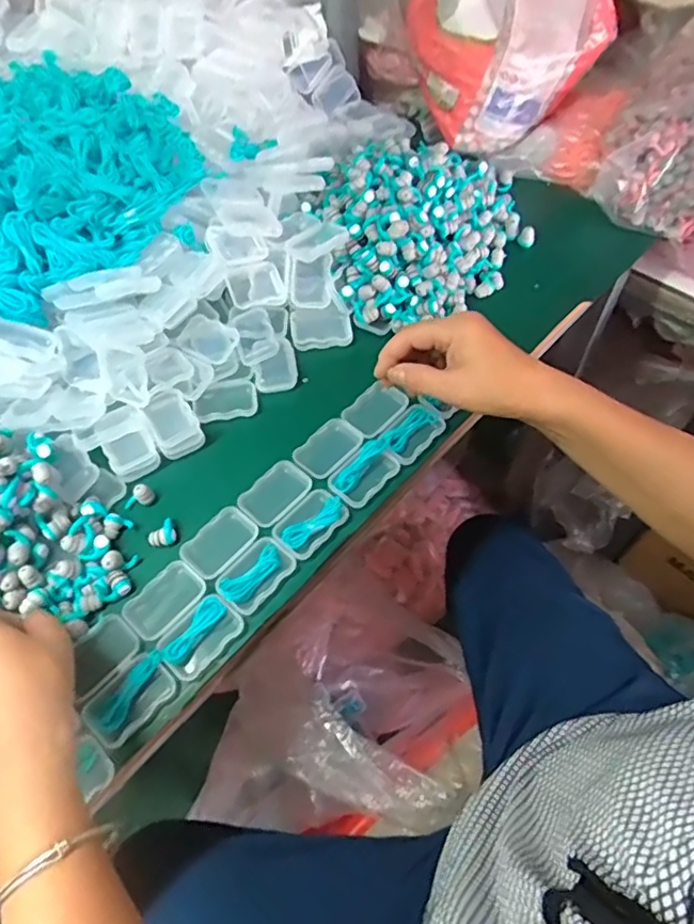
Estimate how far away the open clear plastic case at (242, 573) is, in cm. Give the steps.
Opposite edges: (203, 528), (275, 591)
Physical size ≈ 7.1 cm
Size in pixels = √((275 - 203)² + (591 - 528)²) = 96 px
Focal length ≈ 600 px
Depth = focal length · physical size / size in pixels = 600 · 7.1 / 96 = 44.4 cm
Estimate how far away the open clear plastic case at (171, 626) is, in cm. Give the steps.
Opposite edges: (147, 585), (218, 655)
Physical size ≈ 7.1 cm
Size in pixels = √((218 - 147)² + (655 - 585)²) = 100 px
Depth = focal length · physical size / size in pixels = 600 · 7.1 / 100 = 42.6 cm
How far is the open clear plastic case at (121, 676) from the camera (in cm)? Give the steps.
Opposite edges: (78, 644), (149, 721)
Physical size ≈ 7.1 cm
Size in pixels = √((149 - 78)² + (721 - 644)²) = 105 px
Depth = focal length · physical size / size in pixels = 600 · 7.1 / 105 = 40.6 cm
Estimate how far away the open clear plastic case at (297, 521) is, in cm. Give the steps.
Opposite edges: (262, 477), (326, 540)
Physical size ≈ 7.0 cm
Size in pixels = √((326 - 262)² + (540 - 477)²) = 90 px
Depth = focal length · physical size / size in pixels = 600 · 7.0 / 90 = 46.7 cm
